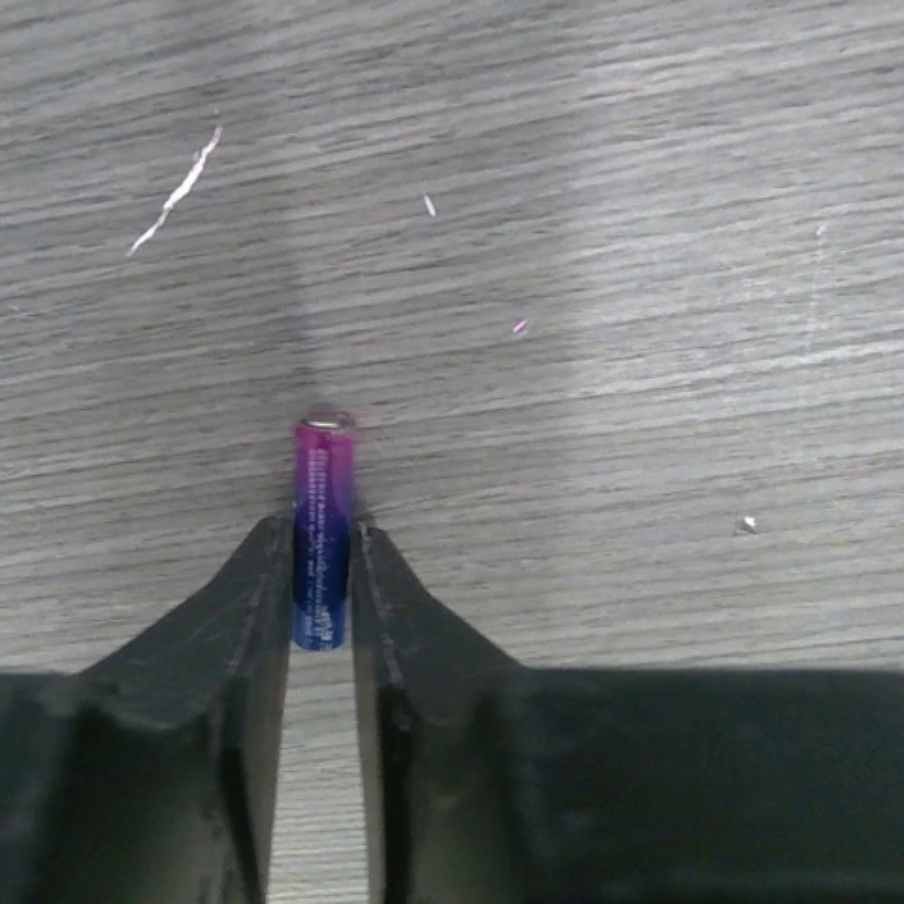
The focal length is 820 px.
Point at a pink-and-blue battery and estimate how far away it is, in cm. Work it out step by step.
Pixel: (324, 494)
Edges: (322, 650), (325, 415)
Span in pixels = √((325 - 322)² + (650 - 415)²) = 235 px
Actual span ≈ 4.3 cm
Depth = focal length · actual span / span in pixels = 820 · 4.3 / 235 = 15.0 cm
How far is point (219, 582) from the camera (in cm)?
11.0
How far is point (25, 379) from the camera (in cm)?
14.8
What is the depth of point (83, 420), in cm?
15.0
